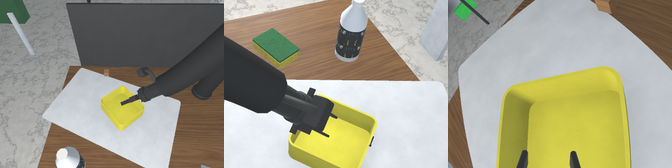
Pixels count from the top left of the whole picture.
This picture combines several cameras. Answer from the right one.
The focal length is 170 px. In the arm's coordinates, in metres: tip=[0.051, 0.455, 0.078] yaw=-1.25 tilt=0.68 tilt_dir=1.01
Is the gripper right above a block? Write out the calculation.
Block: pixel (606, 1)
Where the gripper would land, going straight down: (575, 158)
Error right in the image: about 0.073 m
Error up in the image: about 0.217 m
Image right, in the arm's axes = (cos(yaw), sin(yaw)) = (cos(-1.25), sin(-1.25)) = (0.315, -0.949)
Image up, in the arm's axes = (-sin(yaw), cos(yaw)) = (0.949, 0.315)
Move = error right * image right + error up * image up = 0.073 * (0.315, -0.949) + 0.217 * (0.949, 0.315) = (0.229, -0.001) m
Goal = tip + move = (0.051, 0.455) + (0.229, -0.001) = (0.280, 0.454) m
Length of the move = sqrt(0.229^2 + (-0.001)^2) = 0.229 m
Lined up (within 0.02 m)? 0.229 >= 0.02, so no
